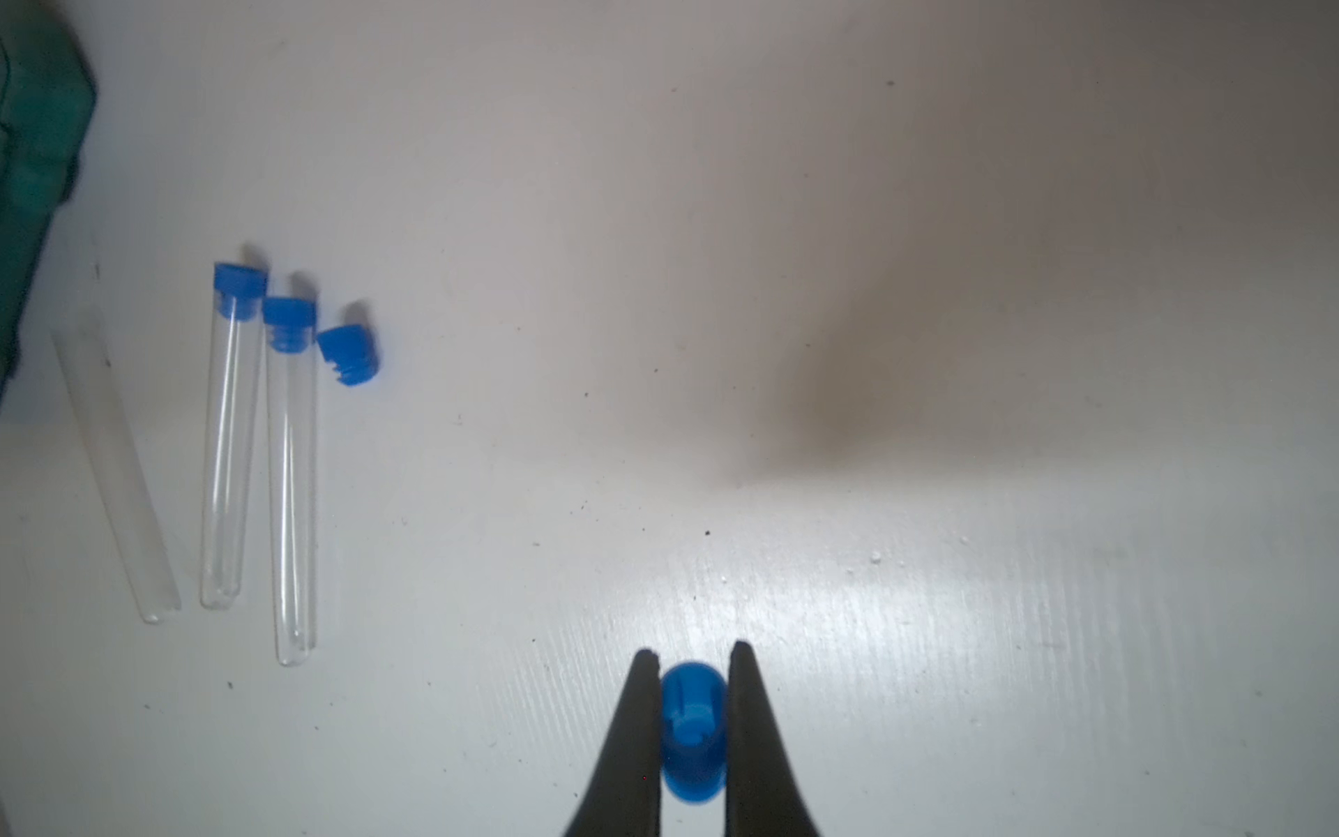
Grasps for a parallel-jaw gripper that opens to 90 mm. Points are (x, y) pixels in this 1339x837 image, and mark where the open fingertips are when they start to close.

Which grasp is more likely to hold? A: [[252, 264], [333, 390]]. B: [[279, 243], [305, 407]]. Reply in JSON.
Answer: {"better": "B", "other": "blocked"}

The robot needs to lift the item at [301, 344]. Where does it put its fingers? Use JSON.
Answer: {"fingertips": [[296, 281], [301, 368]]}

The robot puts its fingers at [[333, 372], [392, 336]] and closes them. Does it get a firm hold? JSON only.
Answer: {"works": true}

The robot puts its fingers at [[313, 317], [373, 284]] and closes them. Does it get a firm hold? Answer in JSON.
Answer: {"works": false, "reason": "misses"}

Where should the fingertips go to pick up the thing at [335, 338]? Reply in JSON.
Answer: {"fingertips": [[361, 432], [365, 275]]}

